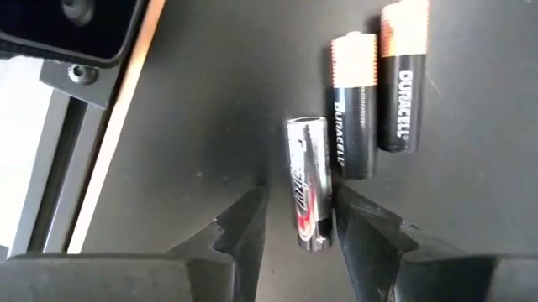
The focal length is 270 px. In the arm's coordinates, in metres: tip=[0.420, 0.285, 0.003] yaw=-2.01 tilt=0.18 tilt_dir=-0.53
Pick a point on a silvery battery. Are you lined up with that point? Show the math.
Silvery battery: pixel (307, 197)
Spot straight below the gripper: (296, 198)
Offset right in the picture ≈ 0.003 m
Offset up in the picture ≈ 0.004 m
Picture right, in the arm's axes = (cos(yaw), sin(yaw)) = (cos(-2.01), sin(-2.01)) = (-0.425, -0.905)
Picture up, in the arm's axes = (-sin(yaw), cos(yaw)) = (0.905, -0.425)
Move = offset right × picture right + offset up × picture up = 0.003 × (-0.425, -0.905) + 0.004 × (0.905, -0.425) = (0.002, -0.004) m
New position = tip + move = (0.420, 0.285) + (0.002, -0.004) = (0.422, 0.281) m
Distance to move = √(0.002² + (-0.004)²) = 0.004 m
Lined up (within 0.02 m)? 0.004 < 0.02, so yes
